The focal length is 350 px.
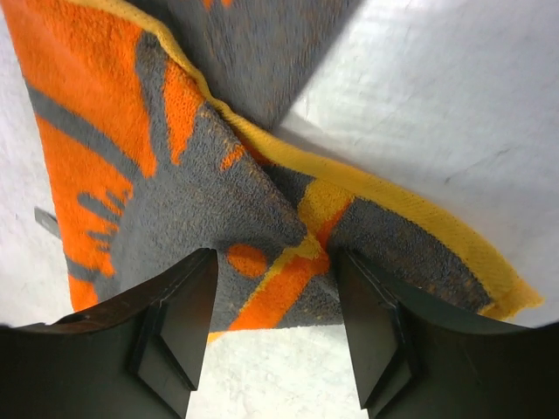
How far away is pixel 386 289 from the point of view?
93 millimetres

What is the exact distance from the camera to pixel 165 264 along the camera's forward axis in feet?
0.580

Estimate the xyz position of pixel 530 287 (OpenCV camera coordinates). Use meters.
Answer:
(0.092, 0.029, 0.124)

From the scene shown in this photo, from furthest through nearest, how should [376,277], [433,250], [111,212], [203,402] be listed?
1. [203,402]
2. [111,212]
3. [433,250]
4. [376,277]

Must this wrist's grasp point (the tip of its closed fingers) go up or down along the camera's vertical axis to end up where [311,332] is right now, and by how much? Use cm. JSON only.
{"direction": "down", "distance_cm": 4.6}

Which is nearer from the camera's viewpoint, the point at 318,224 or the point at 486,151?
the point at 486,151

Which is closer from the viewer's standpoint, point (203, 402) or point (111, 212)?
point (111, 212)

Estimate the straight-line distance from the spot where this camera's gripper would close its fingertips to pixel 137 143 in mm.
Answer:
78

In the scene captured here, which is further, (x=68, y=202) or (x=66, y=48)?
(x=68, y=202)

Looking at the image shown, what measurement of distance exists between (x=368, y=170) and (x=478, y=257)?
51mm

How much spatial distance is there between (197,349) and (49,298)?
24.4 centimetres

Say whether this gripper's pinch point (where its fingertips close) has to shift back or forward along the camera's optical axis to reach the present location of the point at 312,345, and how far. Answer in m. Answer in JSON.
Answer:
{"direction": "forward", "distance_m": 0.034}

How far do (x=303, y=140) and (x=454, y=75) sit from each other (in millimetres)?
56

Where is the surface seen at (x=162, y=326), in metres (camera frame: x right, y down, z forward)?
(-0.027, 0.028, 0.081)

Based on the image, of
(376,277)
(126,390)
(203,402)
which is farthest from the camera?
(203,402)

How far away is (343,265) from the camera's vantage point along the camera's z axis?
0.136 m

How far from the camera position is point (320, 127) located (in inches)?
5.17

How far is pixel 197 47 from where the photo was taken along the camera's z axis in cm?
13.7

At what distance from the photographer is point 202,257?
12.7 centimetres

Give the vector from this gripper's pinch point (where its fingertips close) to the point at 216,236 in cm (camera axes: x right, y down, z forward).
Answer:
(-2.5, -0.6, 0.7)

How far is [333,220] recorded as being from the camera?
0.139m

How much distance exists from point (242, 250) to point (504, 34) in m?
0.121

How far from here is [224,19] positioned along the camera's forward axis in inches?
5.07

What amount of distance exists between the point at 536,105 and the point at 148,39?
136 mm

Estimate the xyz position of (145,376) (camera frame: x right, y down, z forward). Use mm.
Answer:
(-27, 35, 71)

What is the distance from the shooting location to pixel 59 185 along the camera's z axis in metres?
0.187
